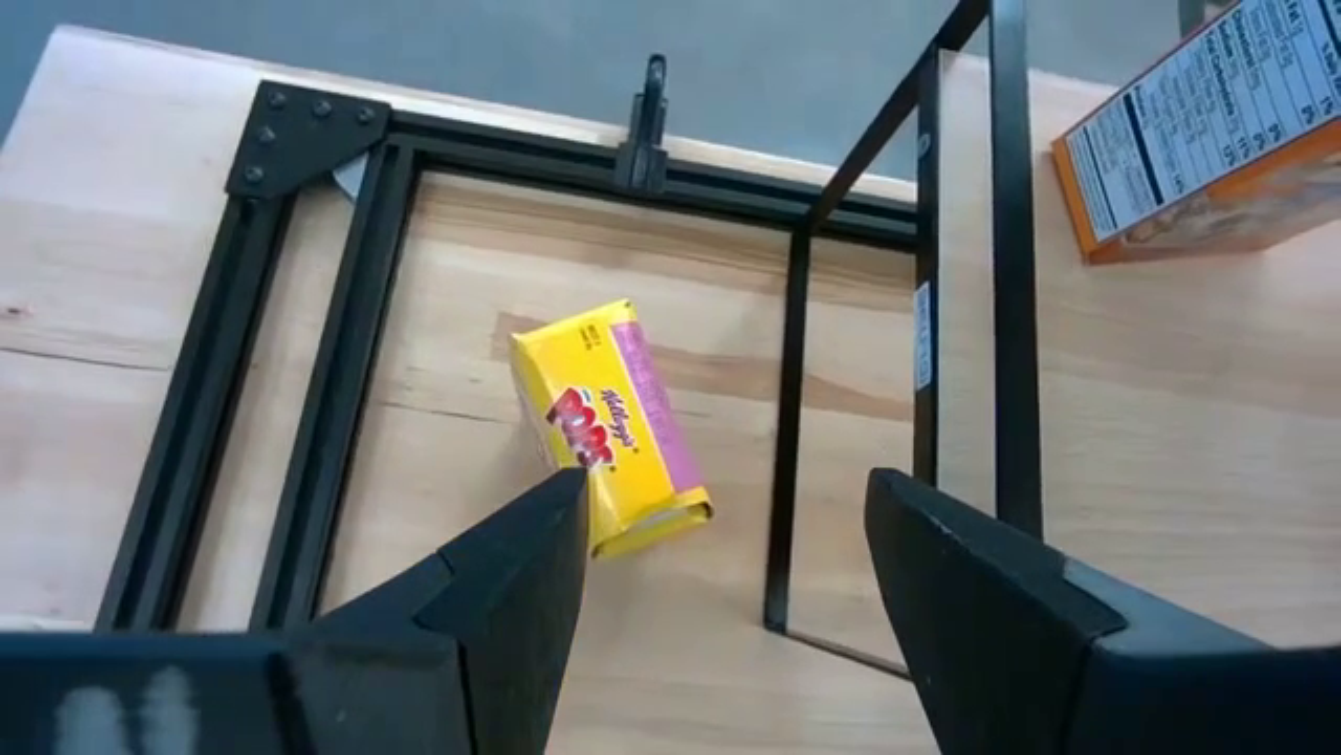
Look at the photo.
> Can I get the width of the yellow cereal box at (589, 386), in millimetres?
42 mm.
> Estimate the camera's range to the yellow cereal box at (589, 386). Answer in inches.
8.1 in.
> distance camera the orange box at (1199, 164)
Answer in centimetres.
17.2 cm.
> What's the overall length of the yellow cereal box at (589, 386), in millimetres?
74 mm.
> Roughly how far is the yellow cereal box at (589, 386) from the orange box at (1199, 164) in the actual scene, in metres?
0.174 m.
